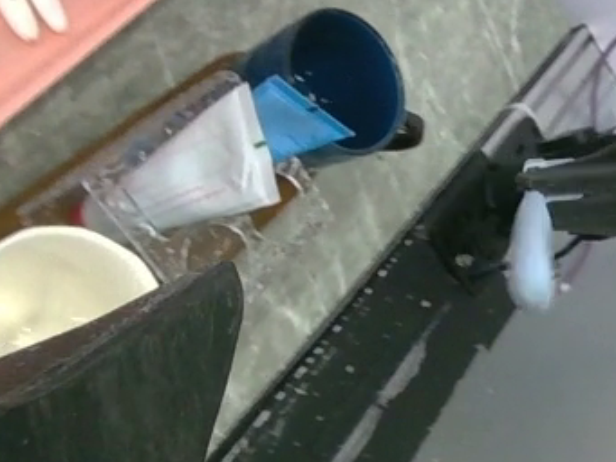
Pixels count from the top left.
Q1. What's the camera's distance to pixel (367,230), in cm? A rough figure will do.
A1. 60 centimetres

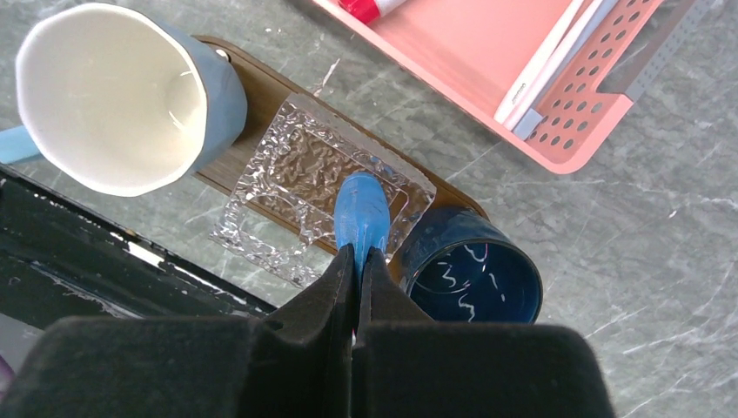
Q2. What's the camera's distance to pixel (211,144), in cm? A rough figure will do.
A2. 19 centimetres

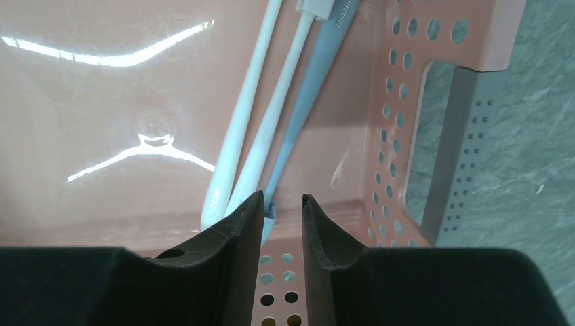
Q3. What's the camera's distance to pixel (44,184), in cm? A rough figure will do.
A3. 19 centimetres

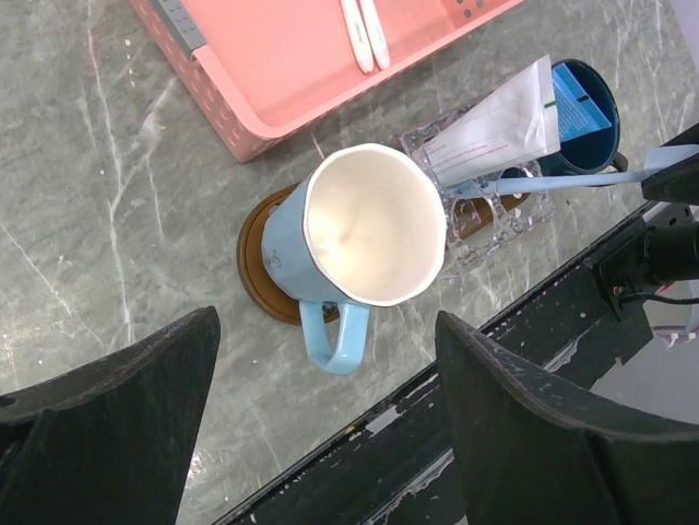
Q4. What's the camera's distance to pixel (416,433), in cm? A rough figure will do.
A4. 39 centimetres

